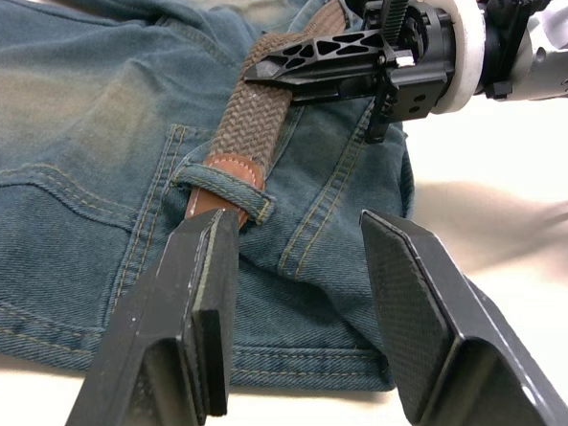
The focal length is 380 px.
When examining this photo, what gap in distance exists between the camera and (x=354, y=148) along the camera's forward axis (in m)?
0.231

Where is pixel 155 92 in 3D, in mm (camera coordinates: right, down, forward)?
(-86, -80, 246)

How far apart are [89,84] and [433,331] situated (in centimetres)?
25.4

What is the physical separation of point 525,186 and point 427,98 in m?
0.156

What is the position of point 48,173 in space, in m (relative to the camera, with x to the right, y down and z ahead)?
(-0.115, -0.019, 0.179)

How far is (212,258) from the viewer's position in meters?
0.069

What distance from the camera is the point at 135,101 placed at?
0.236m

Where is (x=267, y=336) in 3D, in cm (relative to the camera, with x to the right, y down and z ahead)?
(-0.7, 5.1, 15.6)

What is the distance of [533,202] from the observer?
281 millimetres

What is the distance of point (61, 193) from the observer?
17.3 centimetres

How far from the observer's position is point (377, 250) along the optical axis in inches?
3.45

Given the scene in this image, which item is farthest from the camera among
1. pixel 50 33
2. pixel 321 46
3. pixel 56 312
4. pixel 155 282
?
pixel 50 33

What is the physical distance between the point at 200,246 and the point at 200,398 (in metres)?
0.026

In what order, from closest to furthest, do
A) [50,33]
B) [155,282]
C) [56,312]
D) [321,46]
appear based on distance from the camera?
[155,282]
[56,312]
[321,46]
[50,33]

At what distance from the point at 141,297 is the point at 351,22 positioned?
25.8 centimetres

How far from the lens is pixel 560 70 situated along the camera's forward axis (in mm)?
182

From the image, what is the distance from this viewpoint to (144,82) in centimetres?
25.1

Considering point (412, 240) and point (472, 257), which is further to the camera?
point (472, 257)

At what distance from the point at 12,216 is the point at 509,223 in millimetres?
288

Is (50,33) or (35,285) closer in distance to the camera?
(35,285)

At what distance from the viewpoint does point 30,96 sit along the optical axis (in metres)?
0.219

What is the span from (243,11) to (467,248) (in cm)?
29.9
